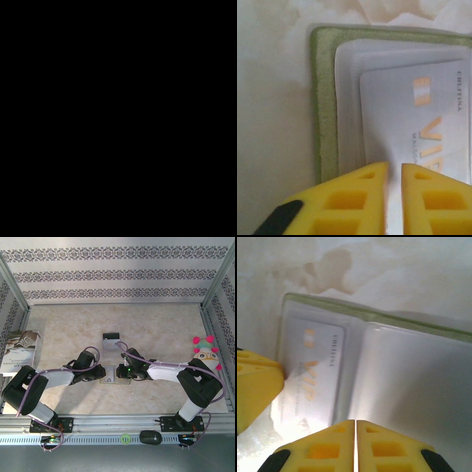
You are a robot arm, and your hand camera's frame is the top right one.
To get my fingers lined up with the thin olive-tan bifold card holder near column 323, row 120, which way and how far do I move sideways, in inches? Left by 1.0 in.
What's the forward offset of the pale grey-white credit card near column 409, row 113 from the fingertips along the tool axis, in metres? Approx. 0.020 m.
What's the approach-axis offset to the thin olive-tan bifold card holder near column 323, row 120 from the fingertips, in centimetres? Approx. 0.5 cm.
